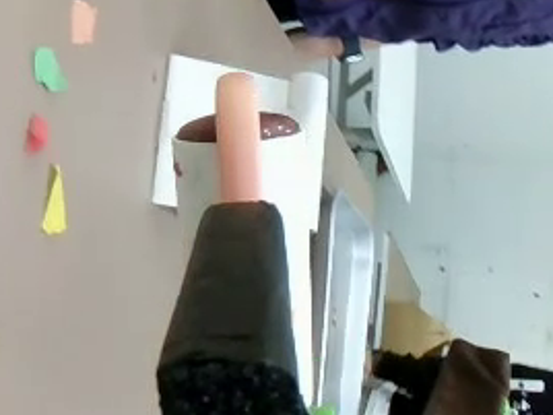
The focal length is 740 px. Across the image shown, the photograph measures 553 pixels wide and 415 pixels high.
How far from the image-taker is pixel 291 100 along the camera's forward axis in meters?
0.51

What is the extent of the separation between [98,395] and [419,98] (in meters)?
4.14

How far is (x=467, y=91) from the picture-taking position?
4148 millimetres

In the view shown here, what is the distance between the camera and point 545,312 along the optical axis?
4139mm

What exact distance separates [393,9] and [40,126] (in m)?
0.56

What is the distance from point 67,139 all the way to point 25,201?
4.9 centimetres

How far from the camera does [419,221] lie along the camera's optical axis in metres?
4.51

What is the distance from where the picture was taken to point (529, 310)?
13.682 ft

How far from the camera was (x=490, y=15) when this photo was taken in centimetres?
79.7

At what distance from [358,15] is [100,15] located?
1.675 feet

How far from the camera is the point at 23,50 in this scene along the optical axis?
1.093ft

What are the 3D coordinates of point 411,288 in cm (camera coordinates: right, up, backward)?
(56.0, -32.6, -302.7)

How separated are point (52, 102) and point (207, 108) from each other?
148mm

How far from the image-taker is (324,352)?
963mm

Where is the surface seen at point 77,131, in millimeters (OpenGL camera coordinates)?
(-104, 41, -382)

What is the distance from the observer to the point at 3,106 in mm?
320

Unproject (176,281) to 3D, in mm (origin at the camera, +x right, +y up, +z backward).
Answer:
(-69, -51, -511)
